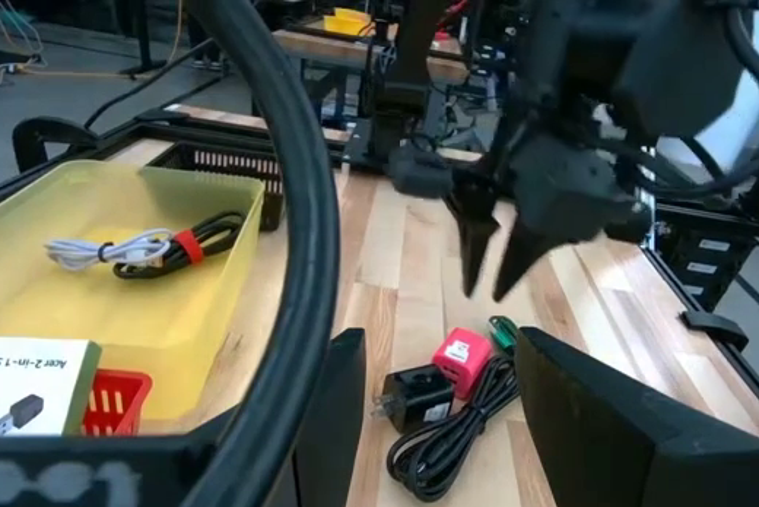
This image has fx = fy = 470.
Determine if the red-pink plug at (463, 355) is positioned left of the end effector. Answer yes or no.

No.

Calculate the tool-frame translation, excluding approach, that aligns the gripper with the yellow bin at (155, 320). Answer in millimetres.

Left by 207 millimetres; down by 111 millimetres.

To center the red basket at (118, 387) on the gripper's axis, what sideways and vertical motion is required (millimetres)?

Left by 161 millimetres; down by 89 millimetres.

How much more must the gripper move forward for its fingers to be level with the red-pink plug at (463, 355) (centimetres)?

20.8 centimetres.

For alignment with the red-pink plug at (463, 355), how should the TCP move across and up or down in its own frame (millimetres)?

Right by 33 millimetres; down by 123 millimetres.

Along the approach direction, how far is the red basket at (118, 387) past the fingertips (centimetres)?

11.5 centimetres.

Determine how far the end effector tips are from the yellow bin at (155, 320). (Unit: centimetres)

33.5 centimetres.

